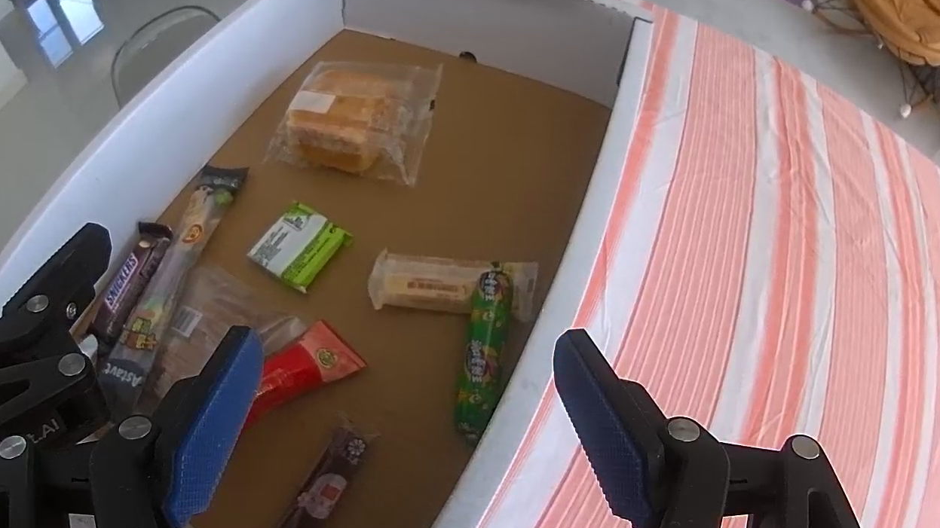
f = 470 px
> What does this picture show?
A two-fingered gripper is held over an open box of packaged snacks, next to a pink and white striped cloth.
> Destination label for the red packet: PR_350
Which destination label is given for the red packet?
The red packet's destination label is PR_350.
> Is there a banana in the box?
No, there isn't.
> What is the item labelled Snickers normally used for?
Eating as a snack
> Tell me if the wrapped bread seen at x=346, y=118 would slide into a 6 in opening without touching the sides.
yes
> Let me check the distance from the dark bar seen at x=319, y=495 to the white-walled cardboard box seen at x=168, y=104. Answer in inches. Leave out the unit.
10.8
